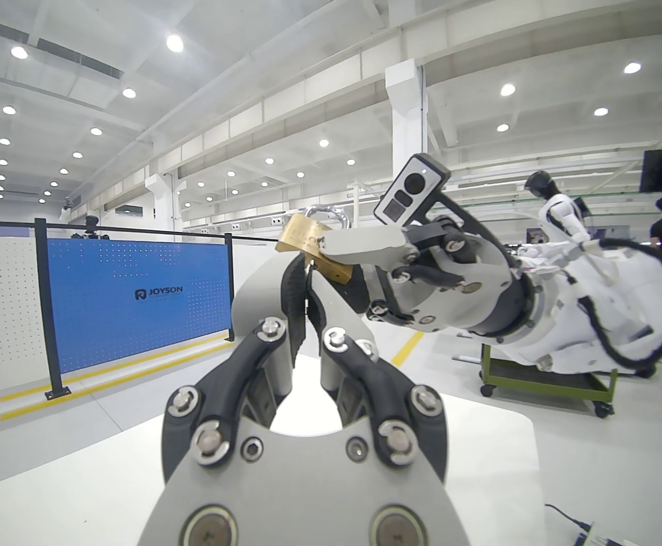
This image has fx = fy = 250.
- What's the range from the camera to pixel [517, 347]? Use m.
- 0.2 metres.
- What's the range from the camera to pixel [407, 177]? Use m.
- 0.2 metres.
- What's the range from the camera to pixel [71, 394]? Use m.
- 1.5 metres.
- What's the range from the camera to pixel [461, 359]? Use m.
- 2.2 metres.
